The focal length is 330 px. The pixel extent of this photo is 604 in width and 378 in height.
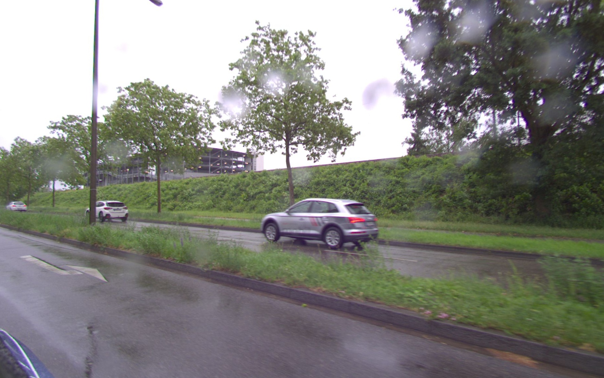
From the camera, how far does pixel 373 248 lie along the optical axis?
396 inches

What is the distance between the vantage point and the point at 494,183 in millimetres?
20419

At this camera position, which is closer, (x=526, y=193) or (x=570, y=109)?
(x=570, y=109)

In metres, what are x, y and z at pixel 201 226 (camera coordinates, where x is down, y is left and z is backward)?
(2.17, 6.09, -20.01)

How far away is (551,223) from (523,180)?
3175 mm

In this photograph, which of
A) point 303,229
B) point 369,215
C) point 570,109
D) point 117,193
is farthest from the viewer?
point 117,193

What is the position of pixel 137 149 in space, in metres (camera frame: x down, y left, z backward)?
(-3.60, 15.31, -30.61)

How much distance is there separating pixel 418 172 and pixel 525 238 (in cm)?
1766

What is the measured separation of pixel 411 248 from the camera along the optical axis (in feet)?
38.3

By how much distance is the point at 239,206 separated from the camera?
37810mm

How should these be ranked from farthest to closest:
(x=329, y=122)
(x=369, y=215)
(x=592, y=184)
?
(x=592, y=184), (x=329, y=122), (x=369, y=215)

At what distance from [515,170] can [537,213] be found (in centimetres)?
282

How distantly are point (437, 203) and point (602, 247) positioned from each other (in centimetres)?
1422

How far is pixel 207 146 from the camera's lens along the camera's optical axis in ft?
96.8

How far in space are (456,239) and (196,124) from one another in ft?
73.2

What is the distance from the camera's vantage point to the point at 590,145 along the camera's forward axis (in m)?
15.3

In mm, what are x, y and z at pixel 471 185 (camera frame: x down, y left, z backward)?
(-245, -12918, -25962)

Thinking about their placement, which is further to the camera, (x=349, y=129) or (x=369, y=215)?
(x=349, y=129)

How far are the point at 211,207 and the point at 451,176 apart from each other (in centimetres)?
2751

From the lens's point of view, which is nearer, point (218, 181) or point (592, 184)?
point (592, 184)

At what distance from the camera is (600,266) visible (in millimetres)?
8774

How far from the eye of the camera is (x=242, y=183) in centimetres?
4480

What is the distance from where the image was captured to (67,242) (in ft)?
36.8
